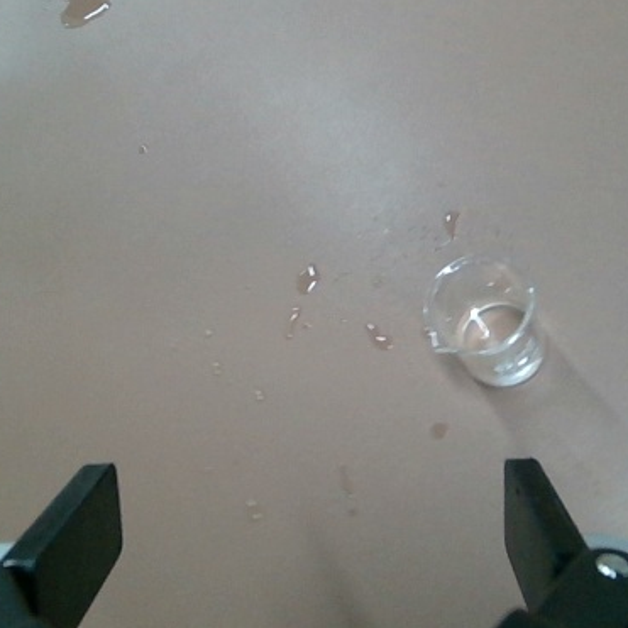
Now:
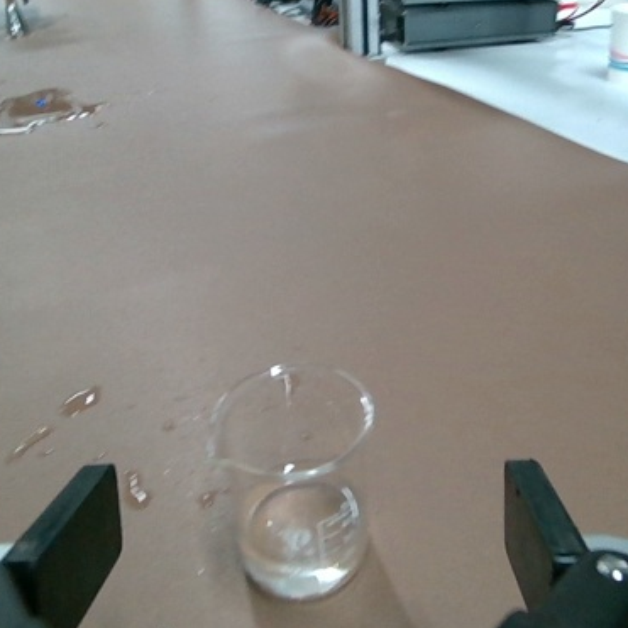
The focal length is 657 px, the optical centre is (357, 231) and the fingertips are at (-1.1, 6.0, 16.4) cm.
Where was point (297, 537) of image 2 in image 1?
[498, 350]
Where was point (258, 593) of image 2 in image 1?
[485, 387]
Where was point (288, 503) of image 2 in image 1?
[484, 325]
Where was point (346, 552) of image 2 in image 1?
[532, 350]
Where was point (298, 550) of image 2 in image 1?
[501, 358]
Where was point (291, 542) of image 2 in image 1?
[494, 354]
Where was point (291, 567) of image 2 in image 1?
[501, 368]
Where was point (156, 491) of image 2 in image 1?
[391, 334]
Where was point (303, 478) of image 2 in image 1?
[485, 308]
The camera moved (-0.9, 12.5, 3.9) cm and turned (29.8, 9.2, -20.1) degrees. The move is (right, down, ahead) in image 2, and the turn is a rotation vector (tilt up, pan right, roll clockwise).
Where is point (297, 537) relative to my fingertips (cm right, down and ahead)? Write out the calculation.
Same point in image 1: (498, 350)
Lens distortion: small
With the camera's turn undone = (498, 350) rotated by (-29.8, -9.2, 20.1) degrees = (281, 808)
Disparity in y = 808 − 537 = 271 px
Pixels from centre = 808 − 231 = 577 px
Depth = (focal length × move down − pixels from centre × move ahead) ÷ disparity = (657 × 12.5 − 577 × 3.9) ÷ 271 = (8212.5 − 2250.3) ÷ 271 = 5962.2 ÷ 271 = 22.0 cm
Right of the camera = (x − centre x) × depth ÷ focal length = (297 − 357) × 22.0 ÷ 657 = -2.0 cm
Down from the camera = (y − centre y) × depth ÷ focal length = (537 − 231) × 22.0 ÷ 657 = 10.2 cm
Offset = (right, down, depth) − fingertips = (-2.0, 10.2, 22.0) − (-1.1, 6.0, 16.4) = (-0.9, 4.2, 5.6) cm
Between the fingers? no
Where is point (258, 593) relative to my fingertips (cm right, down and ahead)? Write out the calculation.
Same point in image 1: (485, 387)
Lens distortion: small
With the camera's turn undone = (485, 387) rotated by (-29.8, -9.2, 20.1) degrees = (247, 865)
Disparity in y = 865 − 593 = 272 px
Pixels from centre = 865 − 231 = 634 px
Depth = (focal length × move down − pixels from centre × move ahead) ÷ disparity = (657 × 12.5 − 634 × 3.9) ÷ 272 = (8212.5 − 2472.6) ÷ 272 = 5739.9 ÷ 272 = 21.1 cm
Right of the camera = (x − centre x) × depth ÷ focal length = (258 − 357) × 21.1 ÷ 657 = -3.2 cm
Down from the camera = (y − centre y) × depth ÷ focal length = (593 − 231) × 21.1 ÷ 657 = 11.6 cm
Offset = (right, down, depth) − fingertips = (-3.2, 11.6, 21.1) − (-1.1, 6.0, 16.4) = (-2.1, 5.6, 4.7) cm
Between the fingers? no
